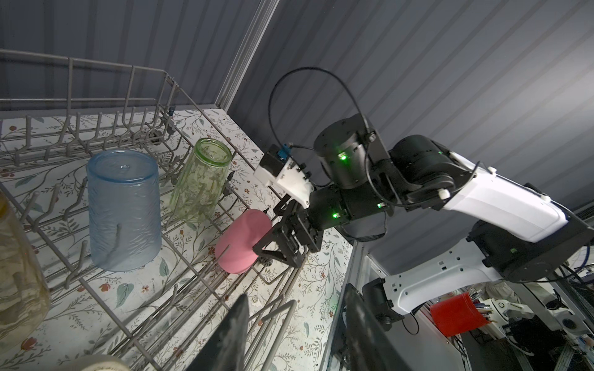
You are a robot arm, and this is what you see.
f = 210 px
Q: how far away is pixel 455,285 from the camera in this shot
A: 0.382m
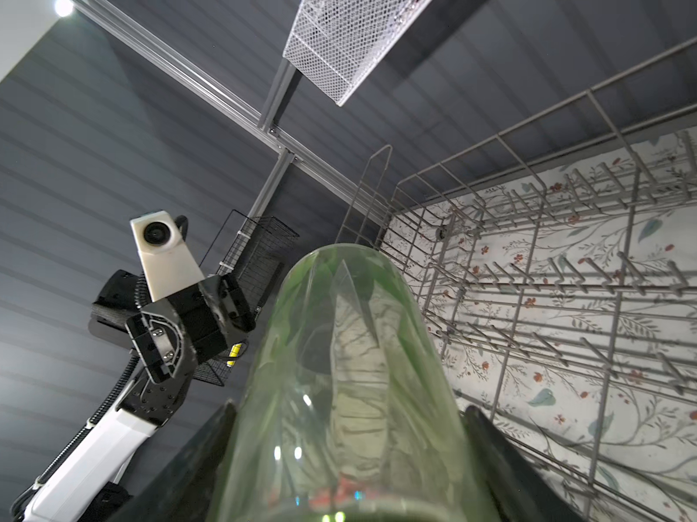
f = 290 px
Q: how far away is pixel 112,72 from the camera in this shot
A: 0.693m
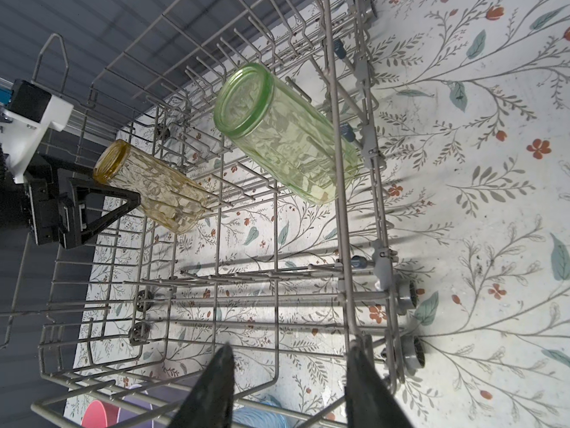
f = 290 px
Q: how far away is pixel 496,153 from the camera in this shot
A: 0.267m
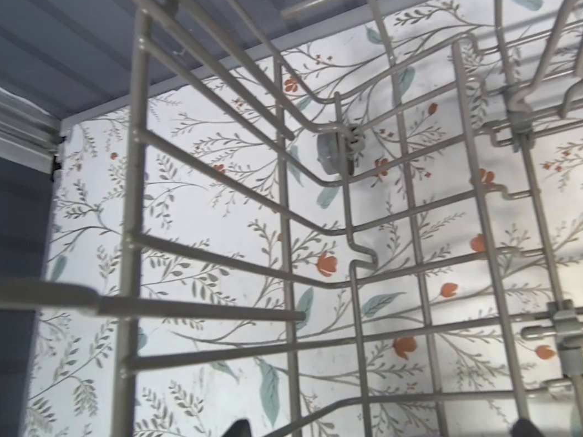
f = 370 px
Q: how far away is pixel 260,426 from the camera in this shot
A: 0.256m
